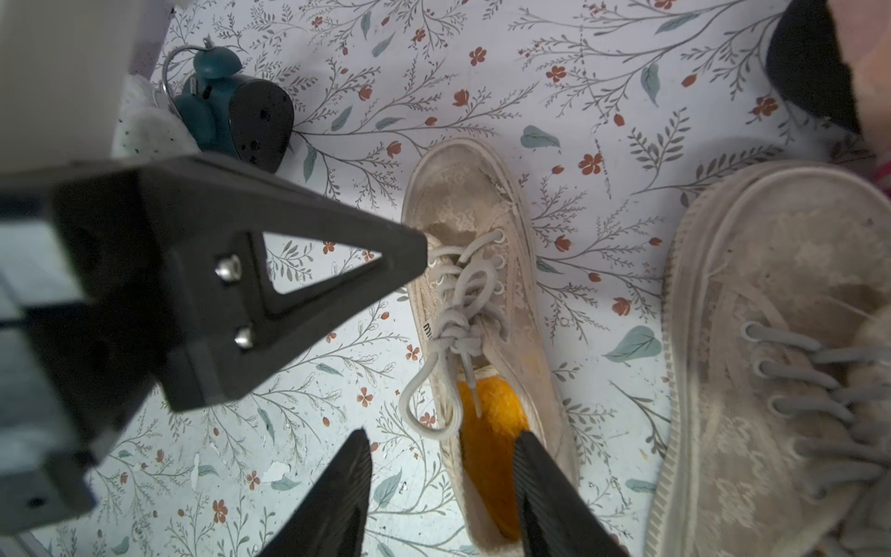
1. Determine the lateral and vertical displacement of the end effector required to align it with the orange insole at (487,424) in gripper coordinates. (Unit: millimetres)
Right by 24 millimetres / down by 57 millimetres
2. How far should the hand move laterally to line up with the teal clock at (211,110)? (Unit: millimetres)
Left by 202 millimetres
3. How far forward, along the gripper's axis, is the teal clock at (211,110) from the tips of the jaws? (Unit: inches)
9.3 inches
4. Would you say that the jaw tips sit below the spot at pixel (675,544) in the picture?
No
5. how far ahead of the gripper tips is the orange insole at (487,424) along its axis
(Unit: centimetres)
5.5 centimetres
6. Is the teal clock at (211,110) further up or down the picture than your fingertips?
Up
